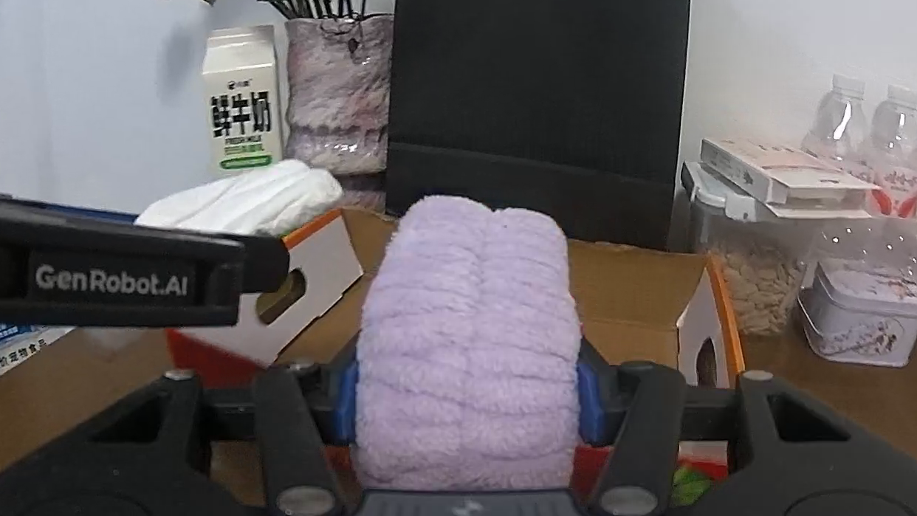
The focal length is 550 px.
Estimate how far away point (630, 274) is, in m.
0.424
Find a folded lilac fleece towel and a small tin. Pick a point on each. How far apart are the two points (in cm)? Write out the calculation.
Folded lilac fleece towel: pixel (468, 344), depth ≈ 10.5 cm
Small tin: pixel (863, 318), depth ≈ 35.7 cm
Offset in the image plane ≈ 32.6 cm
Depth offset = 35.7 - 10.5 = 25.2 cm
Total distance = √(offset in the image plane² + depth offset²) = √(32.6² + 25.2²) = 41.2 cm
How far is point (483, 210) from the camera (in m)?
0.143
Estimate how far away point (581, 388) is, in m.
0.103
